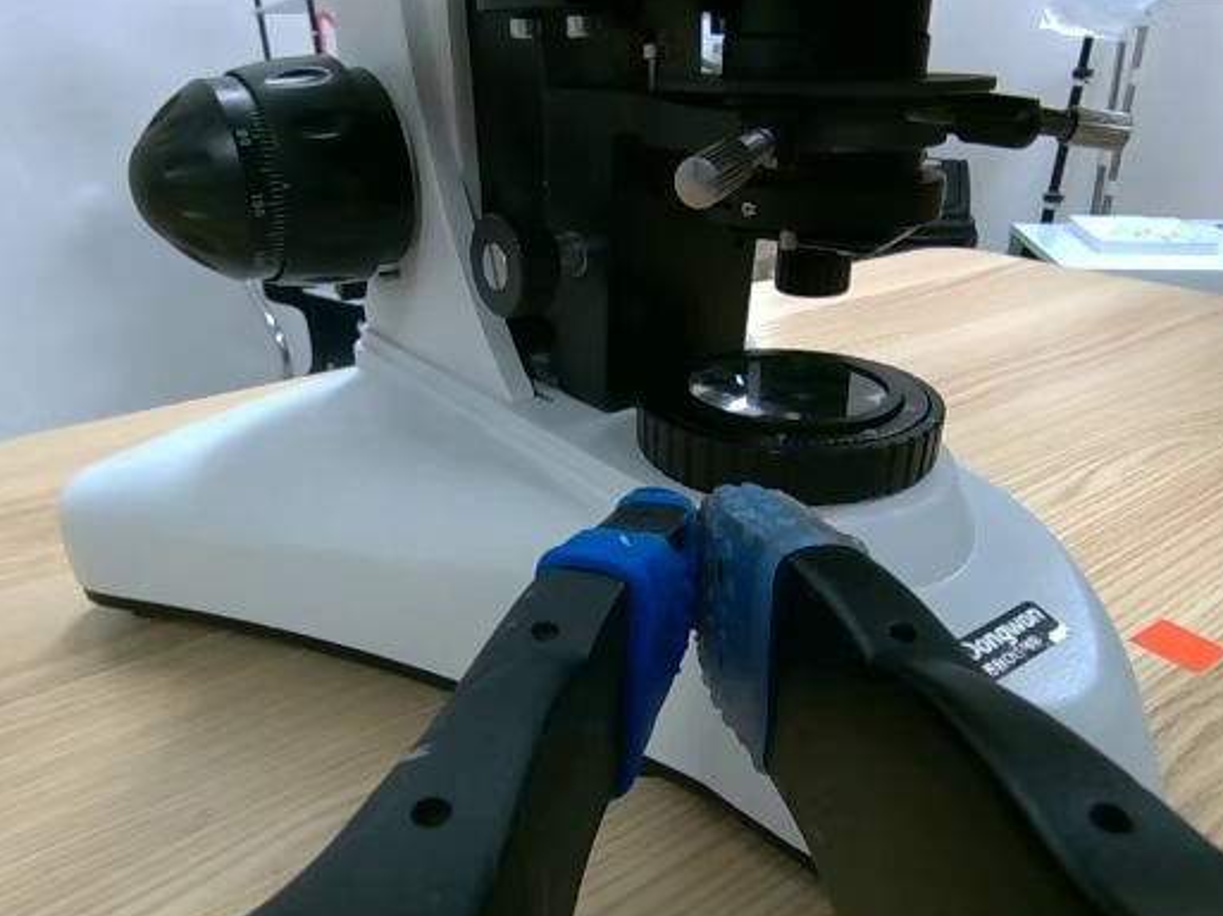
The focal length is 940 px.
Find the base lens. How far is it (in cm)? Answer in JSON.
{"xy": [787, 392], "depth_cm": 19.5}
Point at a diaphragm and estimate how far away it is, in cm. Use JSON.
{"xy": [835, 192], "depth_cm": 16.3}
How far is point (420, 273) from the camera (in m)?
0.247
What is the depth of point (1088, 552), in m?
0.312
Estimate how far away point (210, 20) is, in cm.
114.3
